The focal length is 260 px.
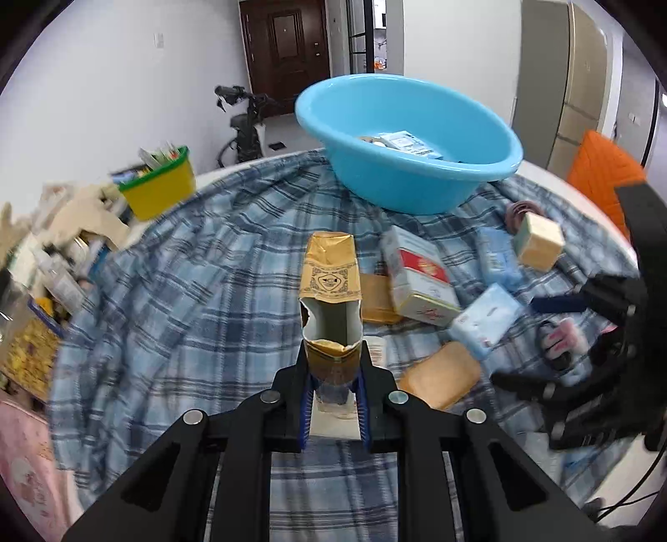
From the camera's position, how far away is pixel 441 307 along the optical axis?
0.188 metres

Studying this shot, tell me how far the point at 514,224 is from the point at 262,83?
4.134m

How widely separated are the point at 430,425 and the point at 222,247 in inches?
11.26

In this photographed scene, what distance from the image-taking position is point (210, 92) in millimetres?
1355

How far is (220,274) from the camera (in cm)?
23.1

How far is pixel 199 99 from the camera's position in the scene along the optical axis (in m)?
1.181

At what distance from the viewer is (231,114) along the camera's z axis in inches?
75.67

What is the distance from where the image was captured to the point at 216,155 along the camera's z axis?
60.96 inches

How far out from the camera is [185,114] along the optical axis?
1009 millimetres

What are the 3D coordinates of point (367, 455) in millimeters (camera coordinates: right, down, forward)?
(24, 121, 148)

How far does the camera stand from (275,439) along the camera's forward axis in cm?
6.5

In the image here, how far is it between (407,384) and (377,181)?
0.693 ft

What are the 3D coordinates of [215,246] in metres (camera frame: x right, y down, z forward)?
(-0.141, -0.042, 0.281)

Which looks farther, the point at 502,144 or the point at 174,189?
the point at 174,189

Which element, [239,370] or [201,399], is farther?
[239,370]

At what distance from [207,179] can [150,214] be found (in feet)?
0.459

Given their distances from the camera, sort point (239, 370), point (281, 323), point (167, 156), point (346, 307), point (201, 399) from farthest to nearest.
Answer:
point (167, 156) → point (281, 323) → point (239, 370) → point (201, 399) → point (346, 307)

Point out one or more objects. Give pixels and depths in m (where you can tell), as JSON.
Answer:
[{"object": "orange chair", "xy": [600, 175]}, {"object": "yellow bin", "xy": [161, 188], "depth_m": 0.337}, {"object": "blue basin", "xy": [409, 184], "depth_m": 0.249}, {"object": "gold carton", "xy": [332, 284], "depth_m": 0.088}]
